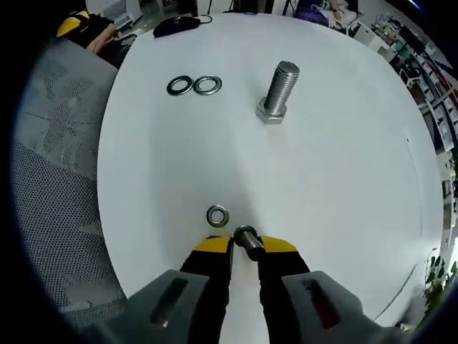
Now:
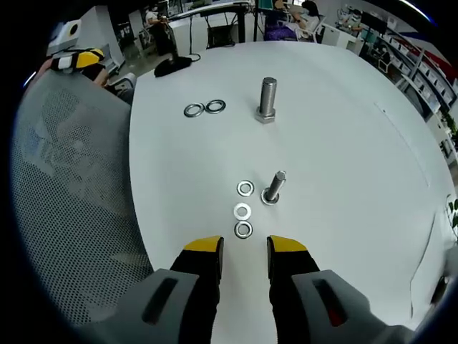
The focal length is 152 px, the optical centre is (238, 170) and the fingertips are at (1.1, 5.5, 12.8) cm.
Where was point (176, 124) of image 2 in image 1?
[157, 100]
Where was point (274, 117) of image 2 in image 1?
[282, 119]
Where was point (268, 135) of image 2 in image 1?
[269, 140]
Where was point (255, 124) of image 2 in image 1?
[255, 121]
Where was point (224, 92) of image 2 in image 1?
[227, 69]
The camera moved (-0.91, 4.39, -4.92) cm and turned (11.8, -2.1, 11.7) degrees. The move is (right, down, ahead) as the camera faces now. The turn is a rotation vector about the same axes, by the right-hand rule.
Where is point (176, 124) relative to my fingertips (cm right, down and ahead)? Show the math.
Match in image 1: (157, 100)
Lens distortion: large, but it has little effect on this depth
Corrected for the turn = (157, 100) rotated by (-11.8, 2.1, -11.7) degrees = (160, 151)
Parallax in y = 151 − 124 = 27 px
Pixels from centre = 151 − 170 = -19 px
Depth = (focal length × move down − pixels from centre × move ahead) / parallax = (152 × 4.39 − (-19) × (-4.92)) / 27 = (667.28 − 93.48) / 27 = 573.8 / 27 = 21.3 cm
Right of the camera ≈ -9.7 cm
Down from the camera ≈ -7.2 cm
From the fingertips = (right, down, depth) − fingertips = (-9.7, -7.2, 21.3) − (1.1, 5.5, 12.8) = (-10.8, -12.7, 8.5) cm
Between the fingers? no
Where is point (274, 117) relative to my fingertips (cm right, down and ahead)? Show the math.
Match in image 1: (282, 119)
Lens distortion: small
Corrected for the turn = (282, 119) rotated by (-11.8, 2.1, -11.7) degrees = (278, 144)
Parallax in y = 144 − 117 = 27 px
Pixels from centre = 144 − 170 = -26 px
Depth = (focal length × move down − pixels from centre × move ahead) / parallax = (152 × 4.39 − (-26) × (-4.92)) / 27 = (667.28 − 127.92) / 27 = 539.36 / 27 = 20.0 cm
Right of the camera ≈ 5.0 cm
Down from the camera ≈ -7.4 cm
From the fingertips = (right, down, depth) − fingertips = (5.0, -7.4, 20.0) − (1.1, 5.5, 12.8) = (3.9, -12.9, 7.2) cm
Between the fingers? no
